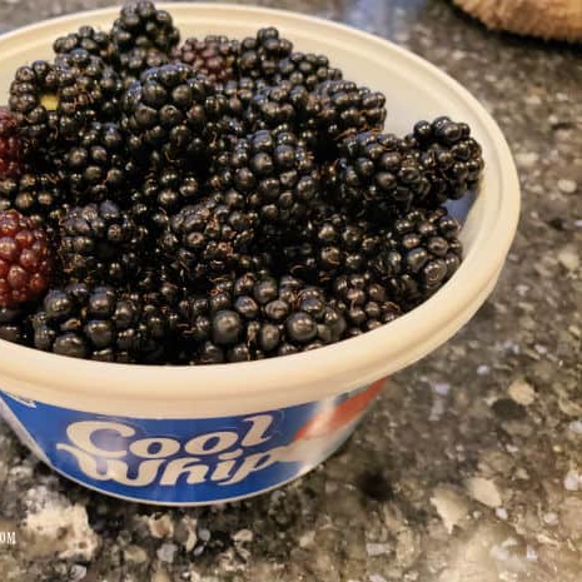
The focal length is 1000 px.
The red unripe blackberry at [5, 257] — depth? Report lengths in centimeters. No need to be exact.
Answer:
It's roughly 21 cm from the lens.
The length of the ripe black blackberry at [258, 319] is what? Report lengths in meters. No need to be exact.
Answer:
I'd say 0.03 m.
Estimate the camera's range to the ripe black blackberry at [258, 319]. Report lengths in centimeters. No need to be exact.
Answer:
That's 20 cm.
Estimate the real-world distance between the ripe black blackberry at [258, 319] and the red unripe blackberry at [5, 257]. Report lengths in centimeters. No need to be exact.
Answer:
~5 cm
